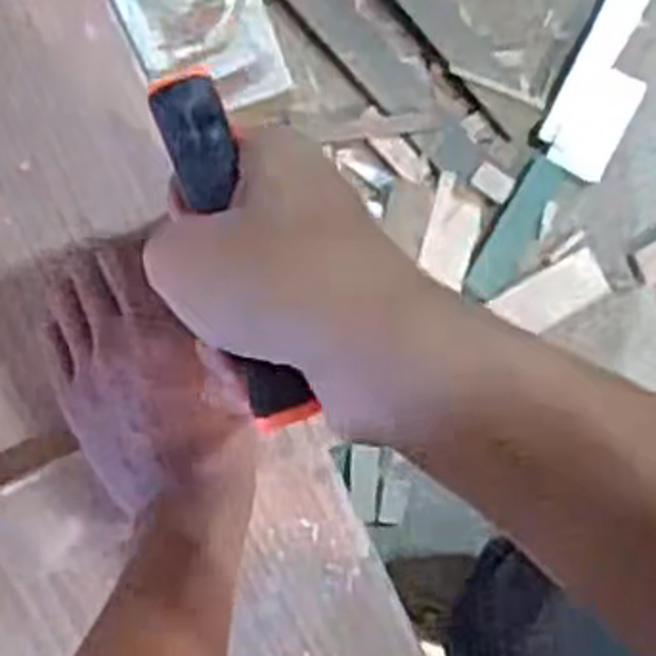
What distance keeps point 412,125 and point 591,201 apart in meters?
0.21

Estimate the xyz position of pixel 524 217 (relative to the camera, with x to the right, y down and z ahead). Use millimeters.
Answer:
(214, -120, 1255)

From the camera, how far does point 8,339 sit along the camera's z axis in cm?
55.8

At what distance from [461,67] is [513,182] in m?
0.14

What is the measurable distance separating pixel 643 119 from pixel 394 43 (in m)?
0.28

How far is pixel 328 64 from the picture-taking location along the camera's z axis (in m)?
1.24

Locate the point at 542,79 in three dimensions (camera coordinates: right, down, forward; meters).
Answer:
(0.231, -0.267, 1.251)

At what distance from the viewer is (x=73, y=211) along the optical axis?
55.5 cm

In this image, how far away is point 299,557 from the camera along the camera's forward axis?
55.1cm

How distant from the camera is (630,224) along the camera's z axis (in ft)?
4.10

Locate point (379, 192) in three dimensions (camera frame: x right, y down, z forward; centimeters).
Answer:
(5.5, -14.5, 124.2)

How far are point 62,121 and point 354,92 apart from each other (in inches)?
28.70

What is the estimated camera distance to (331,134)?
124.5 cm

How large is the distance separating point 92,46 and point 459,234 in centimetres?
74.7

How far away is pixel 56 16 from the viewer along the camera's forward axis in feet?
1.79

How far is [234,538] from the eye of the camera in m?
0.46

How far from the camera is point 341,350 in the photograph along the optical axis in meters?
0.30
